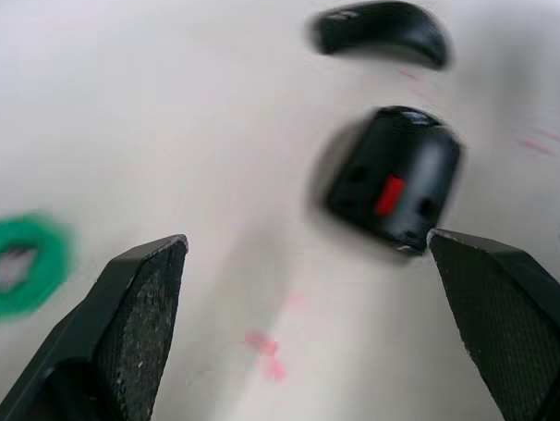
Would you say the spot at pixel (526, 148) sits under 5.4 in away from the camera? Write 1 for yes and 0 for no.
0
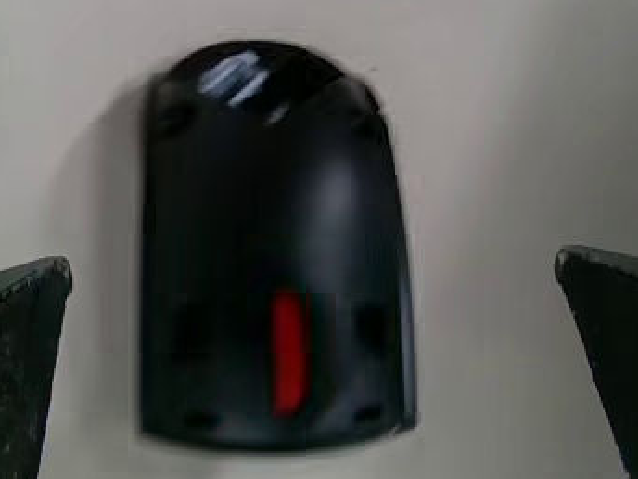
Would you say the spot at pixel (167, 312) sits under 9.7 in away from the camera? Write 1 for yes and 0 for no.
1
